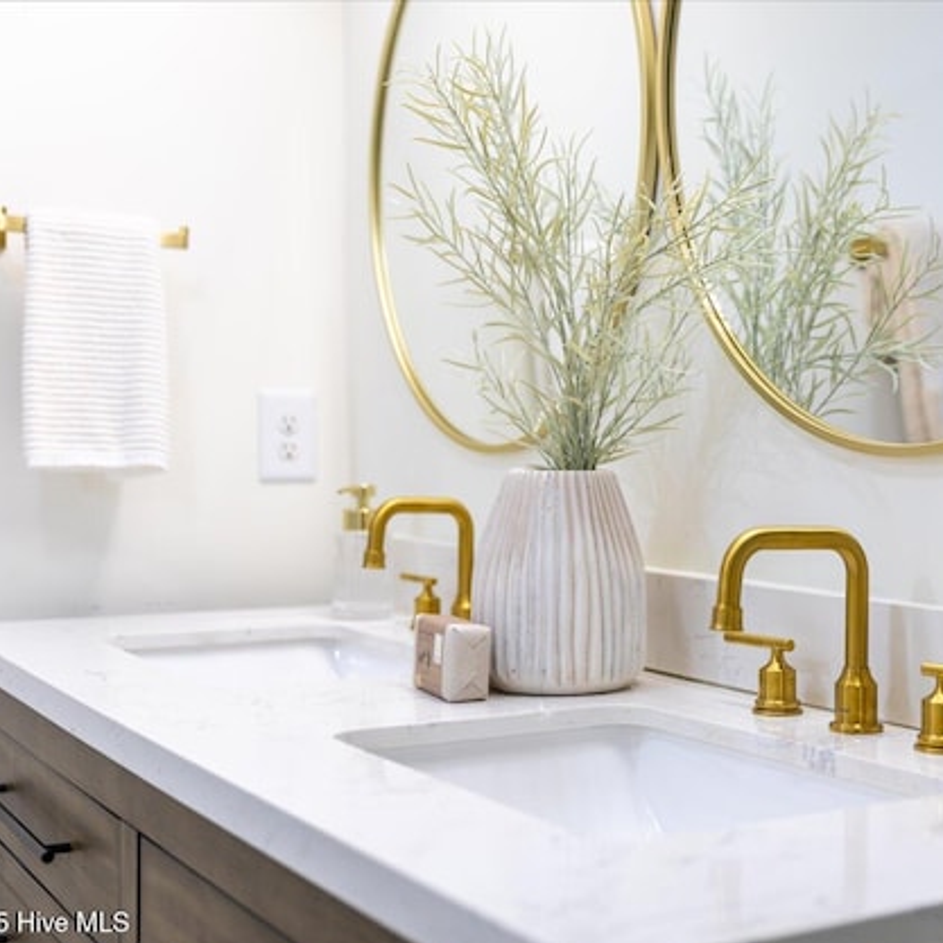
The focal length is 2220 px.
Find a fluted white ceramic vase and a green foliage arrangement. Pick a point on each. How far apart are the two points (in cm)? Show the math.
Fluted white ceramic vase: at (561, 584), depth ≈ 192.3 cm
Green foliage arrangement: at (552, 265), depth ≈ 197.2 cm
Difference across the image ≈ 28.1 cm
Depth difference = 197.2 - 192.3 = 4.9 cm
Distance = √(difference across the image² + depth difference²) = √(28.1² + 4.9²) = 28.5 cm
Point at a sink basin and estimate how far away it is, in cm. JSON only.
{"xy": [638, 772], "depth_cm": 184.2}
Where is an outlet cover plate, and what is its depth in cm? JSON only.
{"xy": [286, 435], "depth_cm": 268.9}
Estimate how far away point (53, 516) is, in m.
2.514
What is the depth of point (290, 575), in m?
2.689
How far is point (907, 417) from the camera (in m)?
1.795
